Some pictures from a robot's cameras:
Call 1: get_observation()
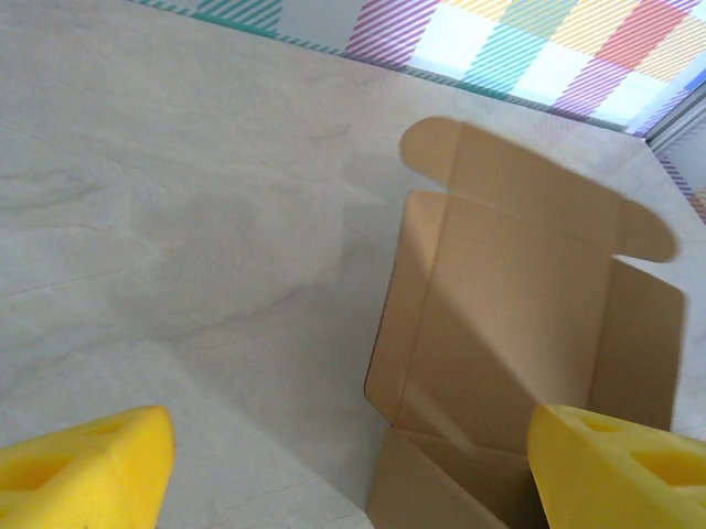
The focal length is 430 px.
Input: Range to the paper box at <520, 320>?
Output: Looks like 28.6 centimetres.
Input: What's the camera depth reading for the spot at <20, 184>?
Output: 27.7 centimetres, roughly.
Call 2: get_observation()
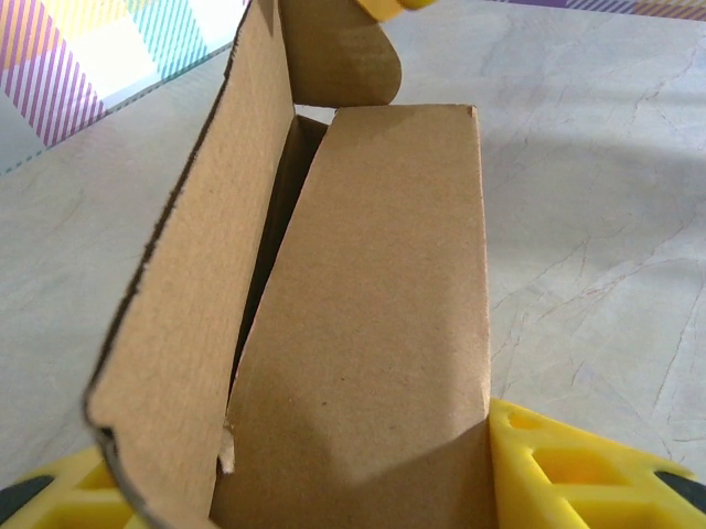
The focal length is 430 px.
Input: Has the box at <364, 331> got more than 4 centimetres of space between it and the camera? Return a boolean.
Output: True
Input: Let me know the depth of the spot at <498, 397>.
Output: About 23.4 centimetres from the camera.
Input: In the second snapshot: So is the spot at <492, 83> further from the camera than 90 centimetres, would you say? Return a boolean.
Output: False
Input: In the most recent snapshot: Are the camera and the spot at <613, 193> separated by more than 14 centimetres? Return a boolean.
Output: True
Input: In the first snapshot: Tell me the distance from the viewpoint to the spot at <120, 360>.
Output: Close to 24.4 centimetres.
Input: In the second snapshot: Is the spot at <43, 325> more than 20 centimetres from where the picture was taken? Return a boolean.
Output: True
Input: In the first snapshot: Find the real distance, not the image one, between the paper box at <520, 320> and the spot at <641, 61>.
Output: About 58.2 centimetres.
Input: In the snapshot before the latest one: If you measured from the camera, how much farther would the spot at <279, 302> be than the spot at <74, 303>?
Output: Roughly 5.1 centimetres farther from the camera.
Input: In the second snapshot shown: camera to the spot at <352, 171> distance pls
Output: 12.2 centimetres.
